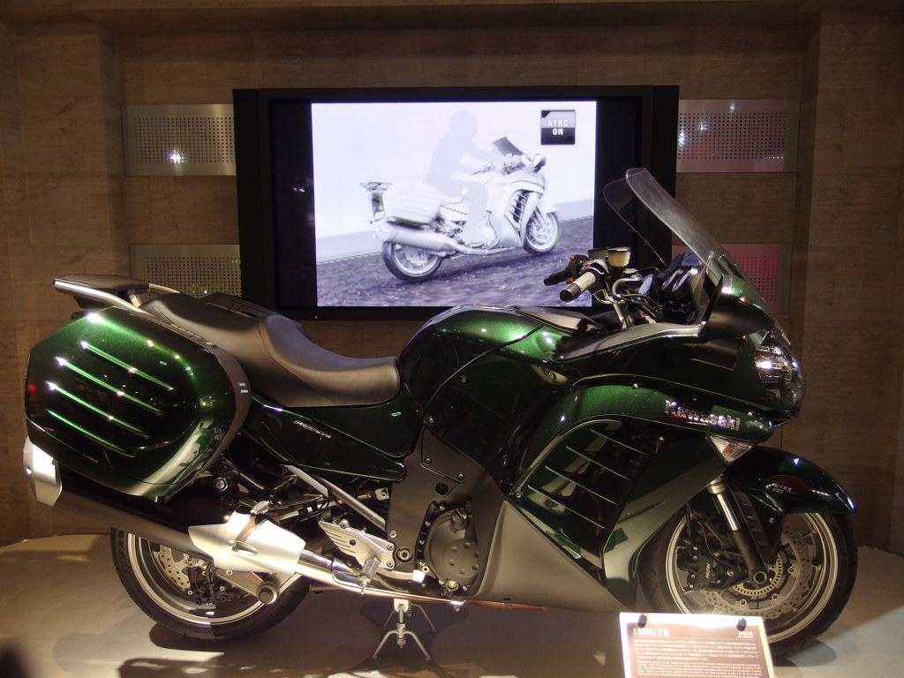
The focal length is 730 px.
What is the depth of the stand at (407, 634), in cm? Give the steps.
Opposite edges: (393, 599), (430, 661)
True size ~ 21.4 cm
Size in pixels = sqrt((430 - 393)**2 + (661 - 599)**2) = 72 px
Depth = focal length * true size / size in pixels = 730 * 21.4 / 72 = 217.0 cm
